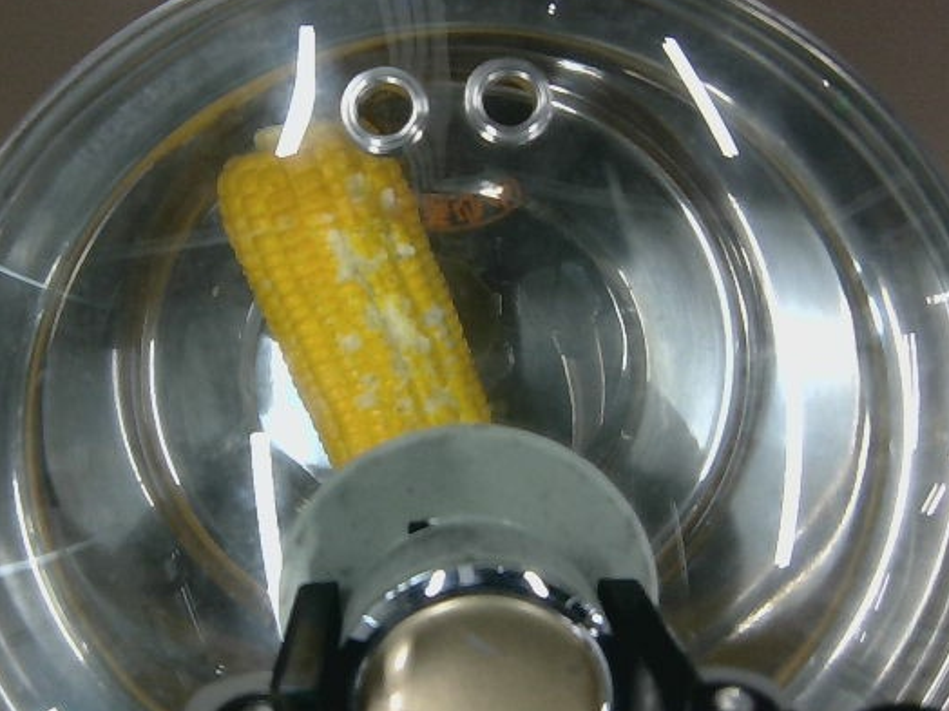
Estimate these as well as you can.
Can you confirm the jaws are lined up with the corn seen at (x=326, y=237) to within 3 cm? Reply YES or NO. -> NO
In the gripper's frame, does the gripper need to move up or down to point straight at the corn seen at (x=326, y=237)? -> up
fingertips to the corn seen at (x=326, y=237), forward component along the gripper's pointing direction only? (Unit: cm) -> 6.4 cm
